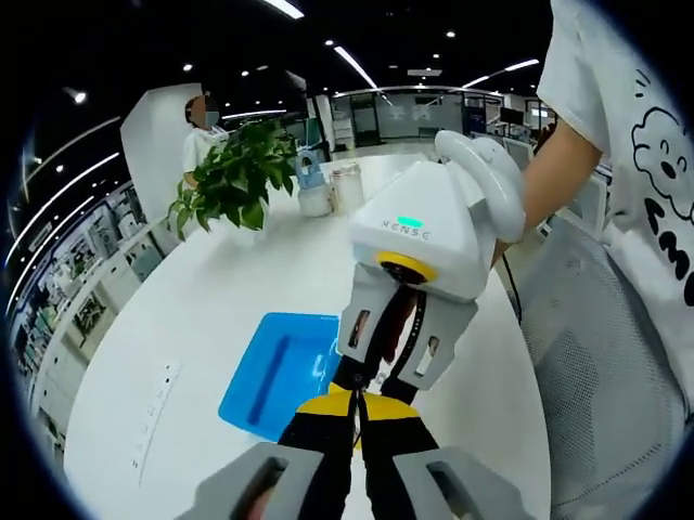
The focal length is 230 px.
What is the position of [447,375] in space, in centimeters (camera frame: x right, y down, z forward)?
(11.6, 12.6, 25.8)

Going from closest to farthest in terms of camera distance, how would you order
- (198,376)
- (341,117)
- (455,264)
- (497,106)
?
(455,264)
(198,376)
(497,106)
(341,117)

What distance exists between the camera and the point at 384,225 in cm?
8.5

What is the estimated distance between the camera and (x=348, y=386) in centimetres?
14.8

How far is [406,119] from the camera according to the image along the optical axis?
14.674 ft

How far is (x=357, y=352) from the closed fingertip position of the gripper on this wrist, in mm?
35

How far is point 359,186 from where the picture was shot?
2.084 feet

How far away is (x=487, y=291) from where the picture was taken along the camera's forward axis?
34.8cm

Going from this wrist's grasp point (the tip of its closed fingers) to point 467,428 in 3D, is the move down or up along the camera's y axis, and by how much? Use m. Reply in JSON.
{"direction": "down", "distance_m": 0.116}

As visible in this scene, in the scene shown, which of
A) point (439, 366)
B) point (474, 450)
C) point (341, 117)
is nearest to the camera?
point (439, 366)

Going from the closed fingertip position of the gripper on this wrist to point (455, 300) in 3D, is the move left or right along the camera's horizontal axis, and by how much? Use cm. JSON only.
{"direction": "right", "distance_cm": 5.6}

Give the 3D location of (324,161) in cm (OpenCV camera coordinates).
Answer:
(-27.9, -100.0, 179.1)

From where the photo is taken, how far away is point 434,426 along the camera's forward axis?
0.211 metres

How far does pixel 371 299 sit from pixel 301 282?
0.328m

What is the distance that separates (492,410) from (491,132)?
5.178 m

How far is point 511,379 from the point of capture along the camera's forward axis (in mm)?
226

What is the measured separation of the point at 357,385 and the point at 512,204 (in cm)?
14.2

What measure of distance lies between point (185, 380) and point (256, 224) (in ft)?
1.307

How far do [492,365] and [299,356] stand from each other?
0.896 feet

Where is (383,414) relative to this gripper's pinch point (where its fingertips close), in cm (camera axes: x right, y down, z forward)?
(0.8, -0.1, -3.2)

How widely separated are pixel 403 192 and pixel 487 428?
0.269 meters

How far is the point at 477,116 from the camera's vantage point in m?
3.543

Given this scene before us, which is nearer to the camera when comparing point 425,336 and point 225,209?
point 425,336

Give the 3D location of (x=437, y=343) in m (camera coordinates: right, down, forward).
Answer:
(0.050, 0.042, 0.131)

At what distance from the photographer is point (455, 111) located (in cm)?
395.7

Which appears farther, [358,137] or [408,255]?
[358,137]

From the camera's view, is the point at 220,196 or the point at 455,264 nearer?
the point at 455,264
